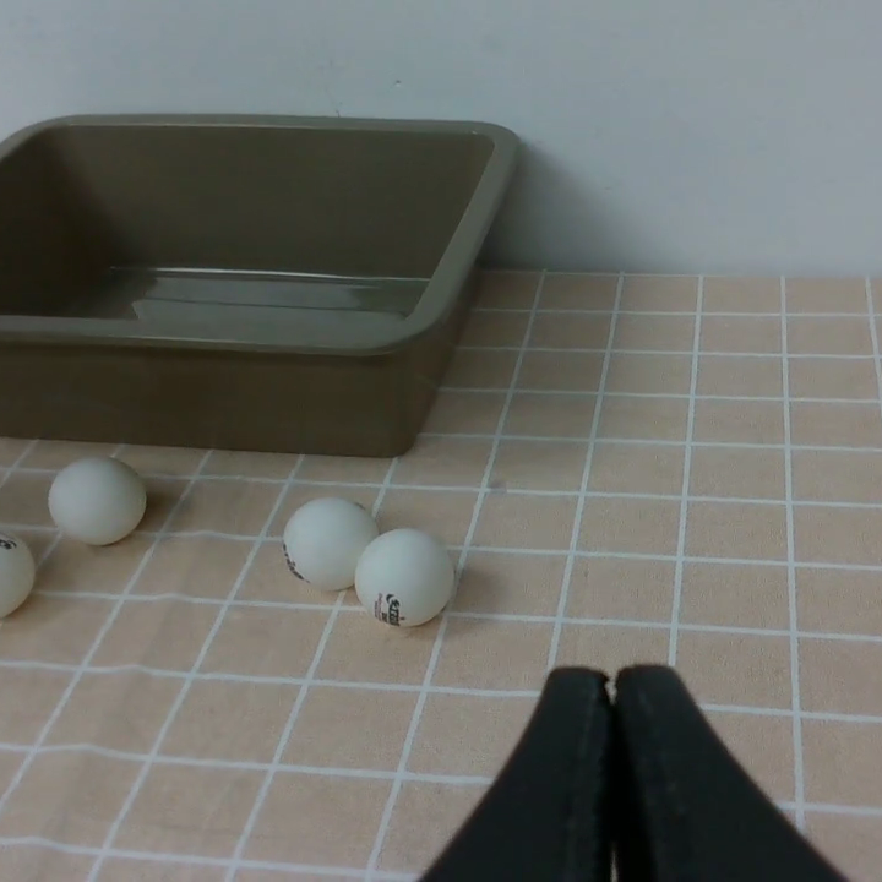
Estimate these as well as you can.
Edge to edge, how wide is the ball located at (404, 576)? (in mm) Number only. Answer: 40
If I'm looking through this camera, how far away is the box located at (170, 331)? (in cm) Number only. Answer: 48.7
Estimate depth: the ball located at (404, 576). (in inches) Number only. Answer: 17.4
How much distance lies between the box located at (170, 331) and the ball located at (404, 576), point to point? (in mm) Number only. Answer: 156
